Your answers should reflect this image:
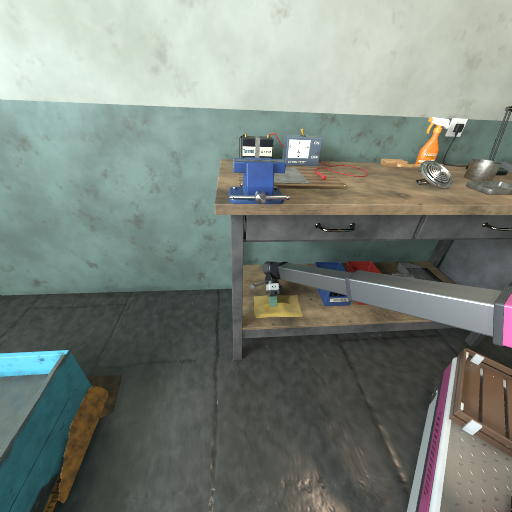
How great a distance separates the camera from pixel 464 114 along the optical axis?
1.225m

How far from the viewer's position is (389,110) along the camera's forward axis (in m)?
1.185

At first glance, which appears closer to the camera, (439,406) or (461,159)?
(439,406)

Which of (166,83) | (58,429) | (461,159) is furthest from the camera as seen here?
(461,159)

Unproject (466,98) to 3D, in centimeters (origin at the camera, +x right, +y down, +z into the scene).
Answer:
(103.6, -77.5, 118.6)

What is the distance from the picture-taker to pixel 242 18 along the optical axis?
0.957 m

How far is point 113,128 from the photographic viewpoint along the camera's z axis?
112.3 cm

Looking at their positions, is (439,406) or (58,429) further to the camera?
(439,406)

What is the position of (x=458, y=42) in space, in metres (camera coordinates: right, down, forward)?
(0.892, -0.940, 1.061)

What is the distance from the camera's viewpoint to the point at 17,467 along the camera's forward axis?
69.2cm

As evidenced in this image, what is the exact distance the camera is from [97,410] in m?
1.015

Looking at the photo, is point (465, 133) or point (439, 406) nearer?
point (439, 406)

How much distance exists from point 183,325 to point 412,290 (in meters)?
1.202

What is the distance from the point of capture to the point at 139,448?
0.932 m

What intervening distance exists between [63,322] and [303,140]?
5.433ft

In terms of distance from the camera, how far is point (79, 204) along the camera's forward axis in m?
1.301

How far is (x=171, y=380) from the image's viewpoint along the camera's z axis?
115.8 centimetres

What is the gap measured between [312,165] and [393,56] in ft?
1.896

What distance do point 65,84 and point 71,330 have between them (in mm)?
1229

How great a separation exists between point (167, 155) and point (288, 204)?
79.2 centimetres

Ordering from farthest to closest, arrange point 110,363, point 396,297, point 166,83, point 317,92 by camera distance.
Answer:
point 110,363 → point 317,92 → point 166,83 → point 396,297

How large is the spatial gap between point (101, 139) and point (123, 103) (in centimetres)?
20.3

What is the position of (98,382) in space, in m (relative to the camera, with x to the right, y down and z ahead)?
(-0.739, 0.594, 1.131)
